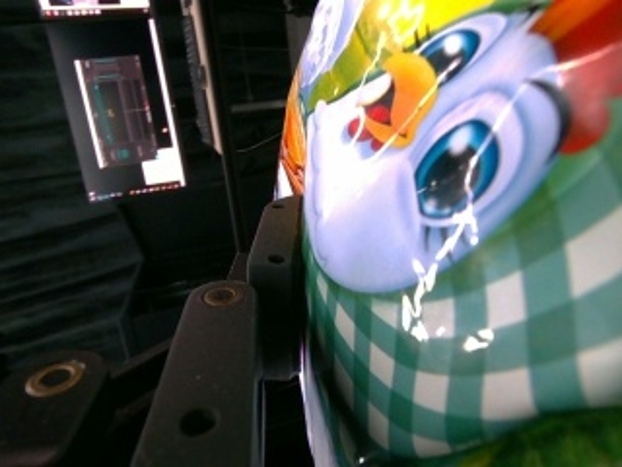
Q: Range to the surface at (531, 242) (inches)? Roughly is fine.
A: 2 in
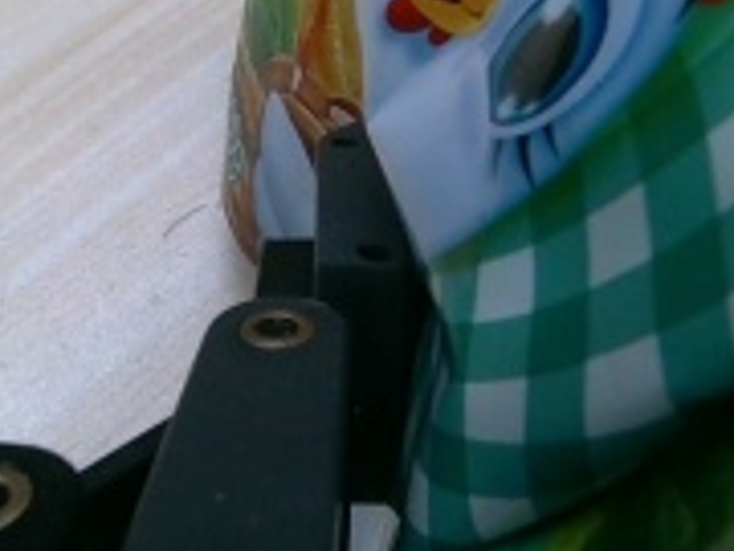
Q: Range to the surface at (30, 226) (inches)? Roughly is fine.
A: 6 in
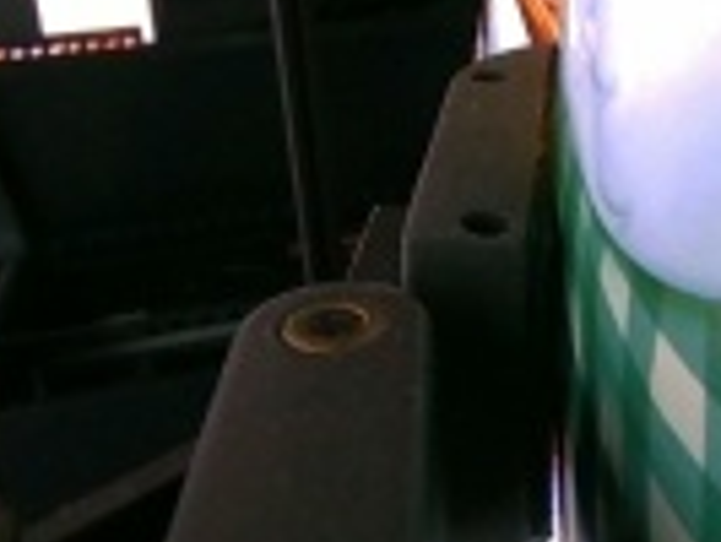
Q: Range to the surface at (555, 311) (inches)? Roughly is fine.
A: 4 in
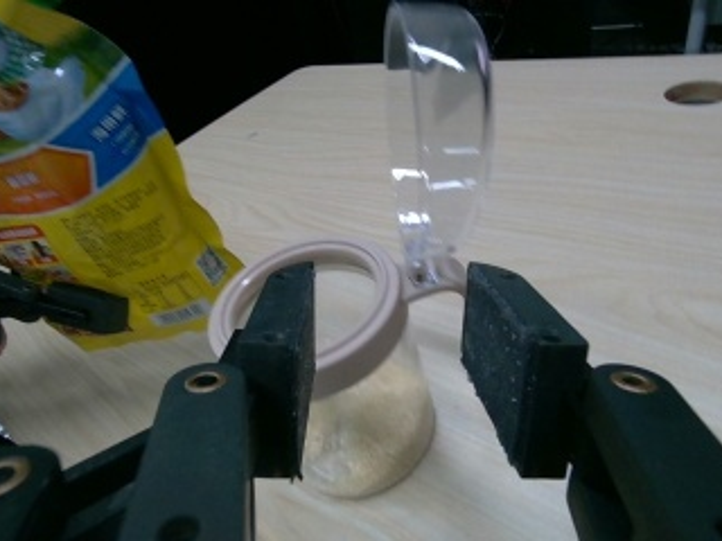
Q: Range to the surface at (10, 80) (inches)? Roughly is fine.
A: 7 in
